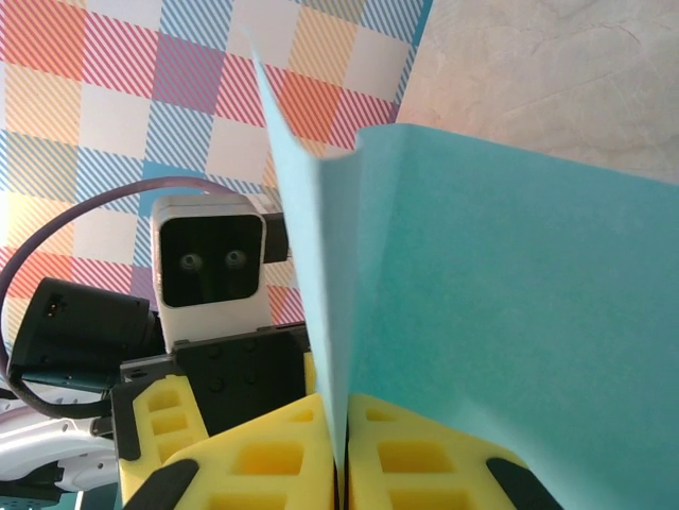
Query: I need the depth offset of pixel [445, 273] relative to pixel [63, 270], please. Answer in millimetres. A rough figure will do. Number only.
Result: -488
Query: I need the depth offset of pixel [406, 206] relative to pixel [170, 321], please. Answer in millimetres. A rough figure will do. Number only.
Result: -29
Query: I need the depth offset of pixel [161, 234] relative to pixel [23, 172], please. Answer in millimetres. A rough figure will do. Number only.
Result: -417
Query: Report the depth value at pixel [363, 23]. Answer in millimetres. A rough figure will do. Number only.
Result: 600
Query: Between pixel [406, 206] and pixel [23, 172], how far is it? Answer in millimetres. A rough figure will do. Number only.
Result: 632
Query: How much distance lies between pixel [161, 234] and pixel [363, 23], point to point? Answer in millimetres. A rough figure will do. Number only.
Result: 561
